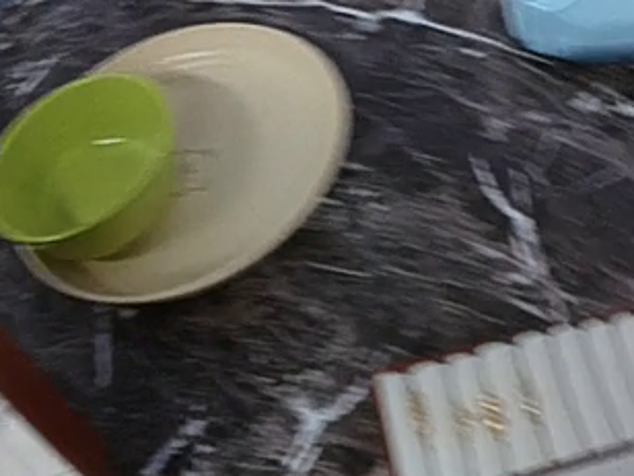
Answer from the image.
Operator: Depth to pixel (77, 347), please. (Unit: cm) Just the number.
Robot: 36.2
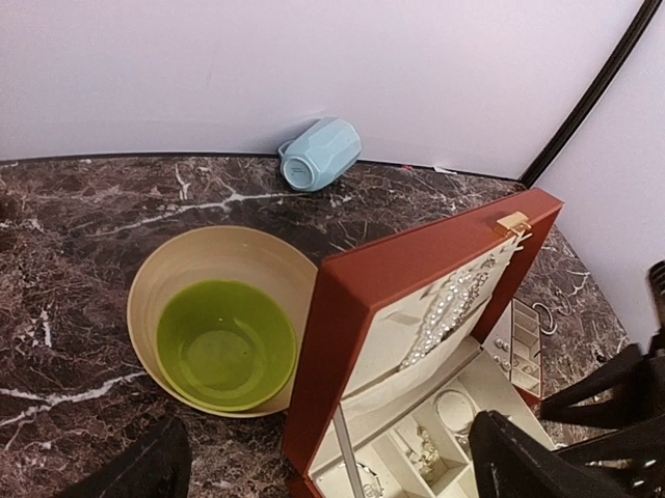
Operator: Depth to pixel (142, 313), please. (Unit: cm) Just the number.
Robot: 28.4
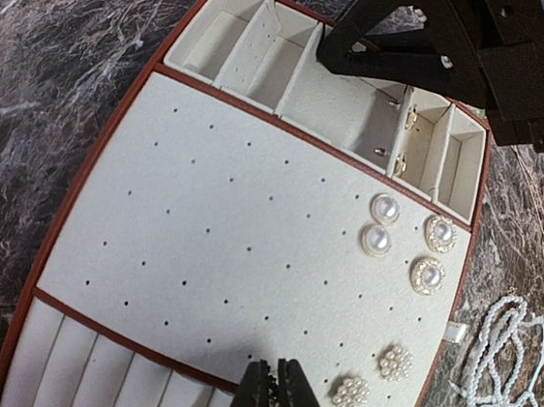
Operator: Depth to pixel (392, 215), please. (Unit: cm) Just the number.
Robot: 11.9
